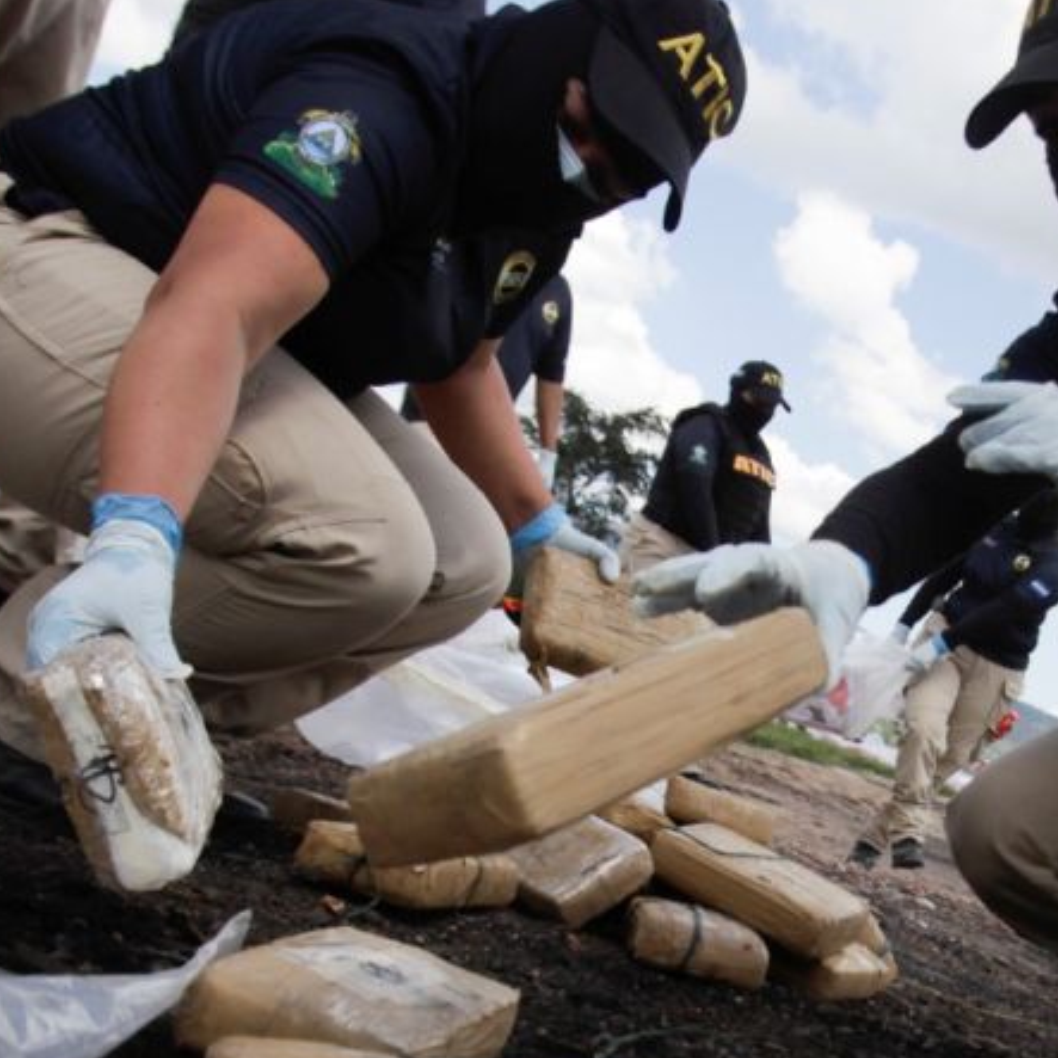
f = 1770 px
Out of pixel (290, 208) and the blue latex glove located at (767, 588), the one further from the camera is the blue latex glove located at (767, 588).
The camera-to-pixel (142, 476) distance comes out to 103.2 cm.
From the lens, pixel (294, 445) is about 126.7 cm away.
